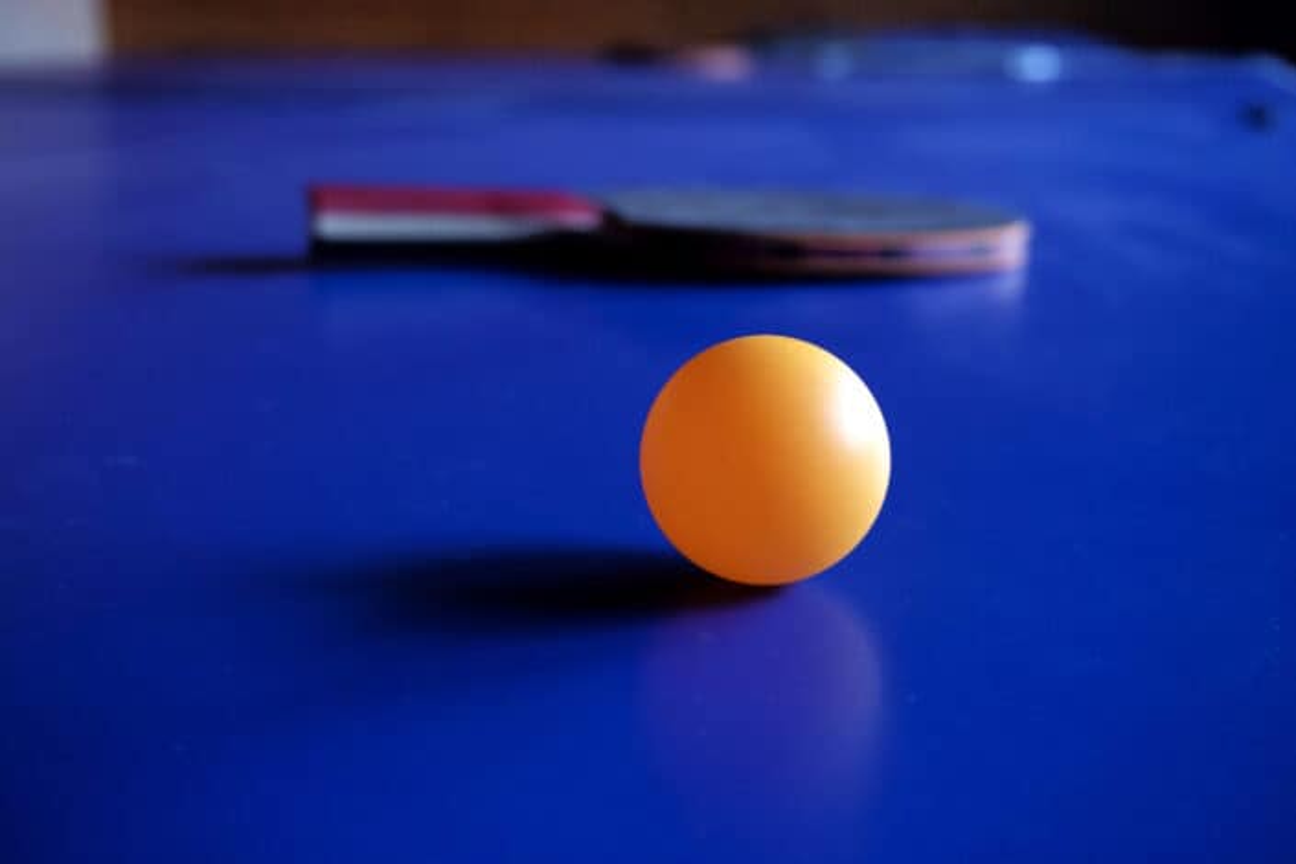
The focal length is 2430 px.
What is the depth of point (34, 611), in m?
0.42
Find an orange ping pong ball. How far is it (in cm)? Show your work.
Position in the image: (765, 460)
Endpoints: (640, 460), (890, 460)
Size in the image = 890 - 640 = 250 px
Real size ≈ 4.3 cm
Distance = focal length × real size / size in the image = 2430 × 4.3 / 250 = 41.8 cm
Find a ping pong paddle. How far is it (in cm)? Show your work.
Position in the image: (684, 225)
Endpoints: (309, 214), (1026, 241)
Size in the image = √((1026 - 309)² + (241 - 214)²) = 718 px
Real size ≈ 21.2 cm
Distance = focal length × real size / size in the image = 2430 × 21.2 / 718 = 71.7 cm
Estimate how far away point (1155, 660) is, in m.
0.41
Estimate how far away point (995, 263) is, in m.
0.72
